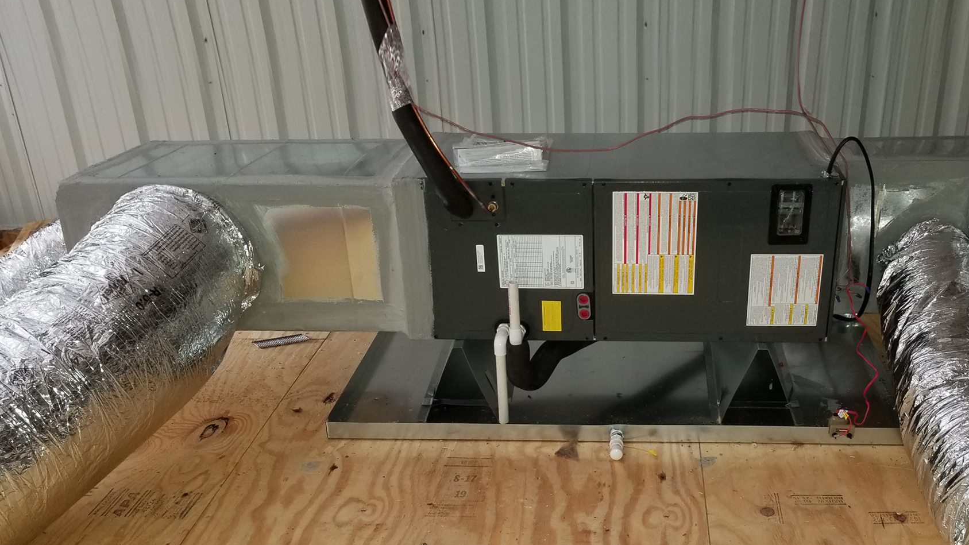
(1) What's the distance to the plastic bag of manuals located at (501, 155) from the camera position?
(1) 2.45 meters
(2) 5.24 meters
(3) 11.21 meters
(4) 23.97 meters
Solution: 1
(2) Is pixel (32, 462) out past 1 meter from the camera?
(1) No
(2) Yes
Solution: 2
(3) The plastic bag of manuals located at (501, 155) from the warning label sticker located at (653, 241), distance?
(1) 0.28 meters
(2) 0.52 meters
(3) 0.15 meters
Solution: 2
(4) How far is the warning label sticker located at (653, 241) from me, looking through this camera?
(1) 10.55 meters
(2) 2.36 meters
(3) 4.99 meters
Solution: 2
